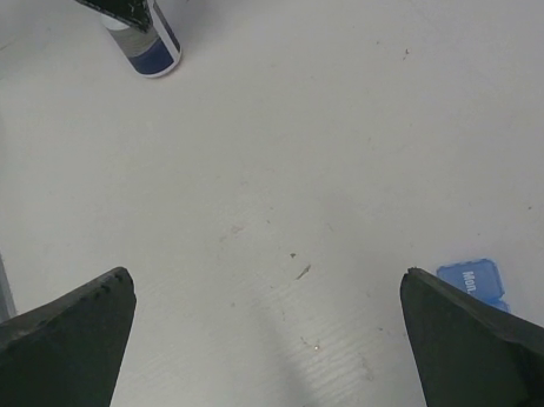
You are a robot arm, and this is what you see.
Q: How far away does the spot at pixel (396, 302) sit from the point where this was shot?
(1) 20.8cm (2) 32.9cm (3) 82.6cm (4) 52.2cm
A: (2) 32.9cm
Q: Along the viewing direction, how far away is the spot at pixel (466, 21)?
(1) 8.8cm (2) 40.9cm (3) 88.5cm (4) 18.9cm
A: (2) 40.9cm
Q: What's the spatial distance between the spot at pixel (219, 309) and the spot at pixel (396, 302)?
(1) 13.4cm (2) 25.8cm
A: (1) 13.4cm
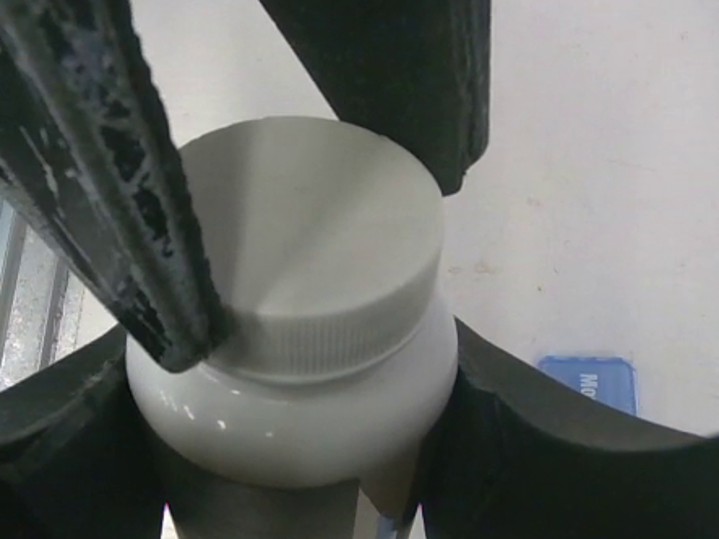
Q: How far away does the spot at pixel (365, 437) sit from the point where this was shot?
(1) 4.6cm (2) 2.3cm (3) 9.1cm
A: (3) 9.1cm
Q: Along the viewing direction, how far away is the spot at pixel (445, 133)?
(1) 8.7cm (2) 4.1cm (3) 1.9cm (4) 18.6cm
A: (1) 8.7cm
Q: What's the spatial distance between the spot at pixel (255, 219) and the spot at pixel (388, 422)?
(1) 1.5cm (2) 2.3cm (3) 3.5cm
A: (3) 3.5cm
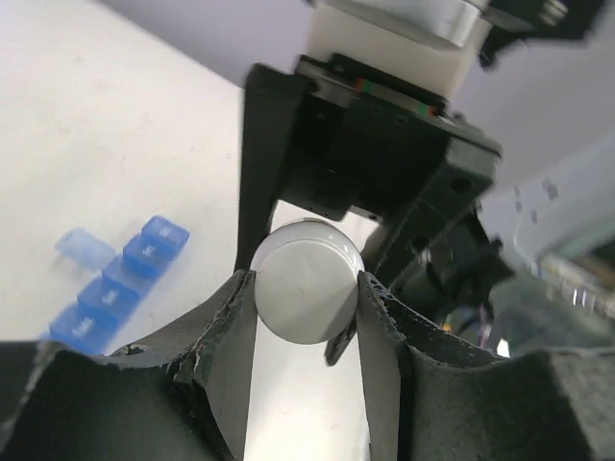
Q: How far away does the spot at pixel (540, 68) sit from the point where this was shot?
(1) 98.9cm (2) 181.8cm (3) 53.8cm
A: (3) 53.8cm
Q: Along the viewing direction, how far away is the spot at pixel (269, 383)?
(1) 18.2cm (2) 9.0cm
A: (2) 9.0cm
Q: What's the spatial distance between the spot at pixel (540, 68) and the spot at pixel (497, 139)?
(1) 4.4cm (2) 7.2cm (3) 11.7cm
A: (3) 11.7cm
